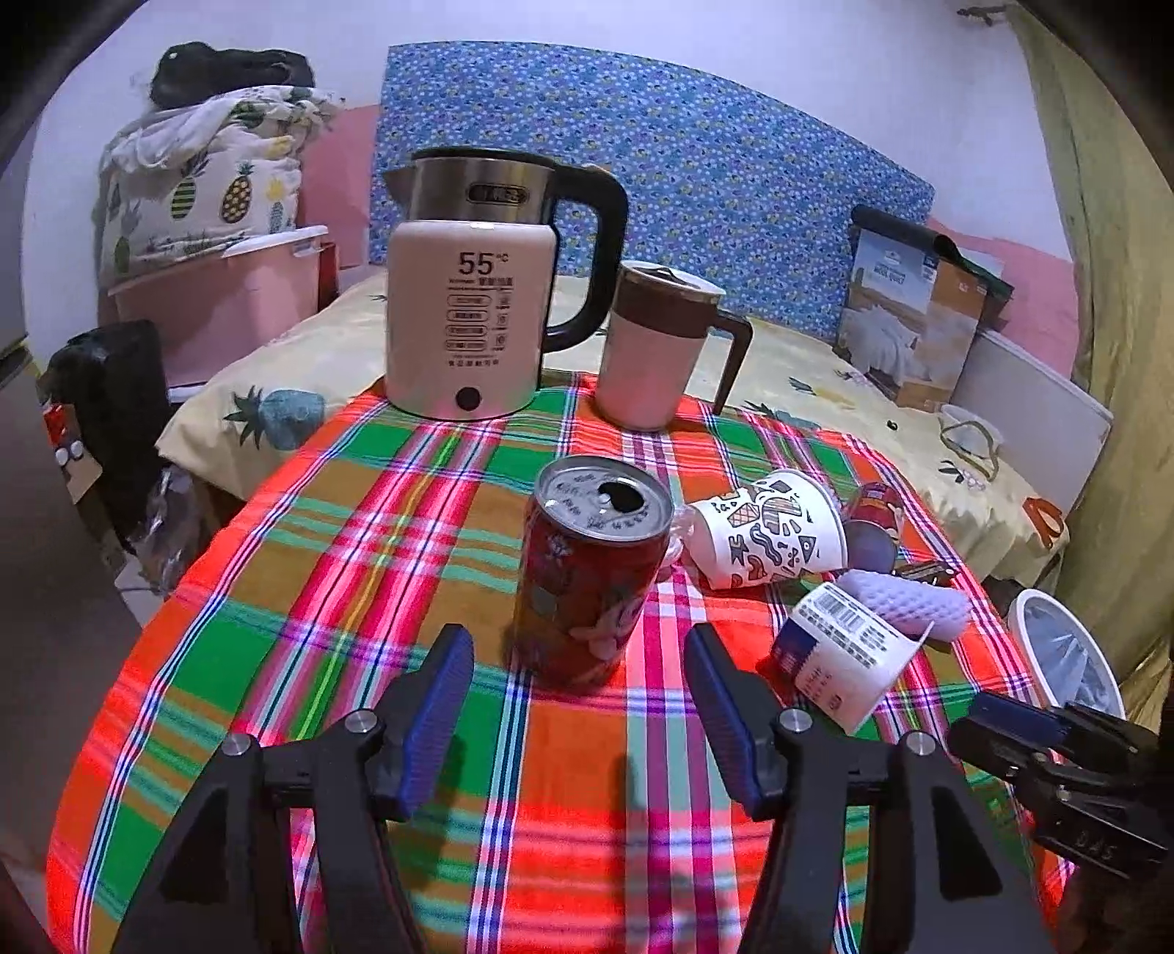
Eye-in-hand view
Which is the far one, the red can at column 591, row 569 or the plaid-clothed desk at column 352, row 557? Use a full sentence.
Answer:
Of the red can at column 591, row 569 and the plaid-clothed desk at column 352, row 557, the one sitting further away is the plaid-clothed desk.
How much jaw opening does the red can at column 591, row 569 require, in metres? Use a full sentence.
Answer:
The span of the red can at column 591, row 569 from edge to edge is 0.045 m.
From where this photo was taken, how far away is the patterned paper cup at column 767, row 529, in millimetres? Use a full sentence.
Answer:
The patterned paper cup at column 767, row 529 appears at a camera distance of 227 mm.
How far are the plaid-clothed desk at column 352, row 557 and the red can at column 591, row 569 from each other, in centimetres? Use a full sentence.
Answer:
The plaid-clothed desk at column 352, row 557 and the red can at column 591, row 569 are 14.2 cm apart.
